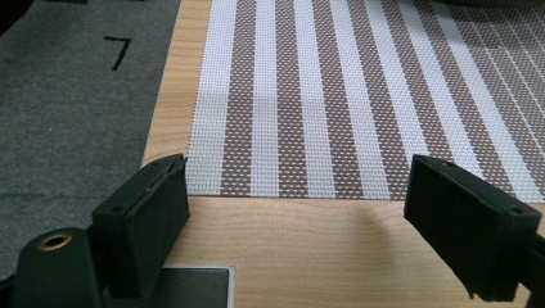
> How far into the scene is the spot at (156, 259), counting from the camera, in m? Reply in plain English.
From the lens, the spot at (156, 259) is about 0.071 m away.
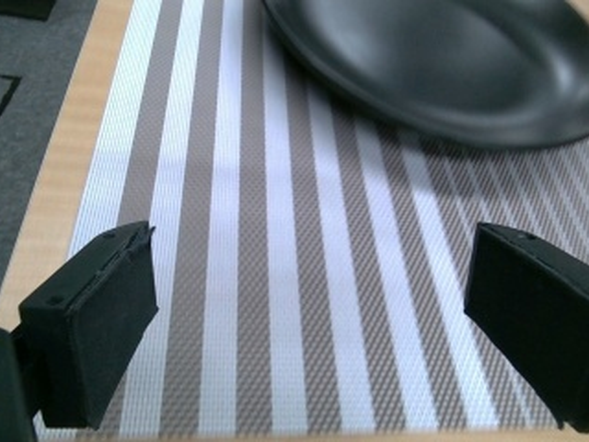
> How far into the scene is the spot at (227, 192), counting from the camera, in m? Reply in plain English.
From the lens, the spot at (227, 192) is about 0.164 m away.
